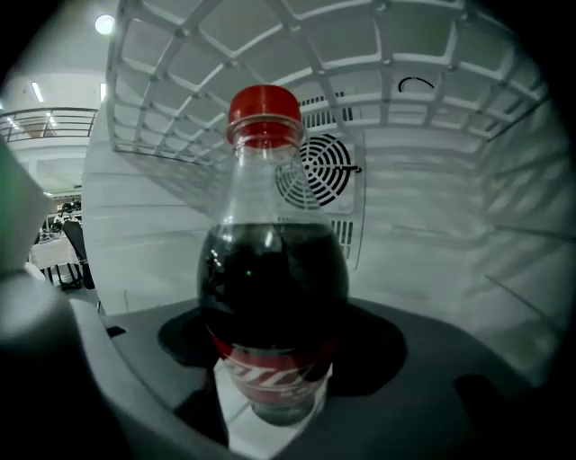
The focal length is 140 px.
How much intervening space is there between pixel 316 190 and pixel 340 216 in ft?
0.114

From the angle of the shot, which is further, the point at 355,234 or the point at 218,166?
the point at 218,166

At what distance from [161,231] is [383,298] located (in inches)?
11.22

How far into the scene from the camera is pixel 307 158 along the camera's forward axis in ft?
0.414

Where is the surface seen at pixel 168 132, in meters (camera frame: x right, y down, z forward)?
(-0.108, -0.095, 0.092)

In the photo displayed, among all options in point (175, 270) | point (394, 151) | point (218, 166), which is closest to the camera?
point (394, 151)

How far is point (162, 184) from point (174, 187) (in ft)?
0.059

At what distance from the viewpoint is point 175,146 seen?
0.406 feet

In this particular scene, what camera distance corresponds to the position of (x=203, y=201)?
0.211 m

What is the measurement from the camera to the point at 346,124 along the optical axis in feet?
0.290

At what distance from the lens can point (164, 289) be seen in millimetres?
163

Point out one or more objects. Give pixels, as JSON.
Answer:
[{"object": "cola bottle", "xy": [272, 297]}, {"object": "open white fridge", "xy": [432, 225]}]

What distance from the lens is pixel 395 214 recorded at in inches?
3.88

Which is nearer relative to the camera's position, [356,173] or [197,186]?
[356,173]

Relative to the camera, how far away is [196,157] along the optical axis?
165mm

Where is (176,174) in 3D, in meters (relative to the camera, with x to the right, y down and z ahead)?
(-0.154, -0.083, 0.165)

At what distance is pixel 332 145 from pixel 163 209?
22.7cm

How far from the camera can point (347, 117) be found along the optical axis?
10.9 centimetres
